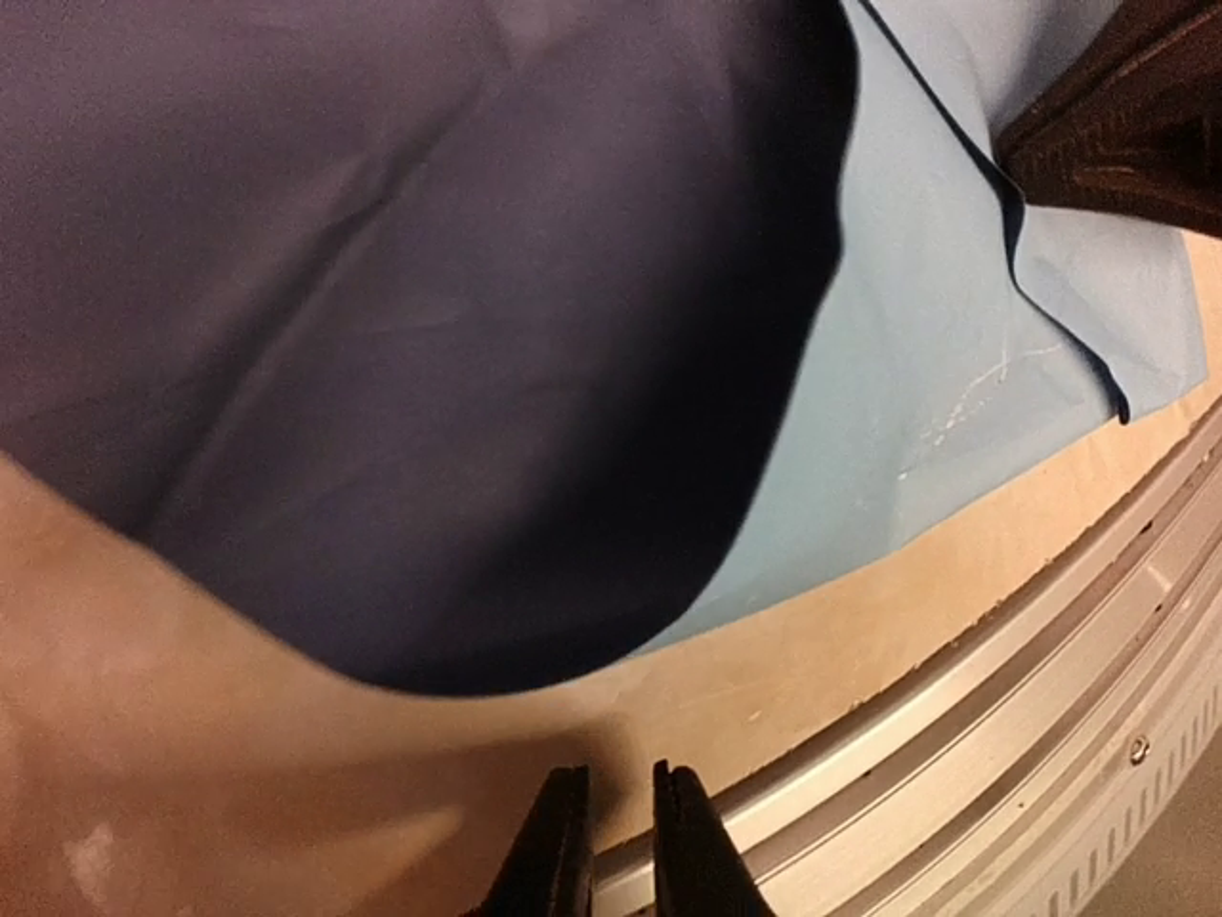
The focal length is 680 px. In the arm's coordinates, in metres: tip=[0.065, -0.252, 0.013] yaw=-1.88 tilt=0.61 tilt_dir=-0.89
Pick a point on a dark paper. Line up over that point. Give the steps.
Dark paper: pixel (422, 344)
Where the gripper would land: (603, 775)
Offset right in the image ~ -0.026 m
Offset up in the image ~ 0.067 m
Image right, in the arm's axes = (cos(yaw), sin(yaw)) = (cos(-1.88), sin(-1.88)) = (-0.304, -0.953)
Image up, in the arm's axes = (-sin(yaw), cos(yaw)) = (0.953, -0.304)
Move = offset right * image right + offset up * image up = -0.026 * (-0.304, -0.953) + 0.067 * (0.953, -0.304) = (0.072, 0.004) m
Target = tip + move = (0.065, -0.252) + (0.072, 0.004) = (0.137, -0.248) m
Length of the move = sqrt(0.072**2 + 0.004**2) = 0.072 m
Lined up before the move (within 0.02 m)? 0.072 >= 0.02, so no
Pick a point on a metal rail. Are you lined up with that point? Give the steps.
Metal rail: pixel (993, 726)
Where the gripper would land: (603, 775)
Offset right in the image ~ 0.098 m
Offset up in the image ~ -0.013 m, after correcting for the viewing angle (in raw pixels, the point is above the landing spot)
Image right, in the arm's axes = (cos(yaw), sin(yaw)) = (cos(-1.88), sin(-1.88)) = (-0.304, -0.953)
Image up, in the arm's axes = (-sin(yaw), cos(yaw)) = (0.953, -0.304)
Move = offset right * image right + offset up * image up = 0.098 * (-0.304, -0.953) + (-0.013) * (0.953, -0.304) = (-0.042, -0.089) m
Target = tip + move = (0.065, -0.252) + (-0.042, -0.089) = (0.023, -0.341) m
Length of the move = sqrt((-0.042)**2 + (-0.089)**2) = 0.098 m
Lined up (within 0.02 m)? 0.098 >= 0.02, so no
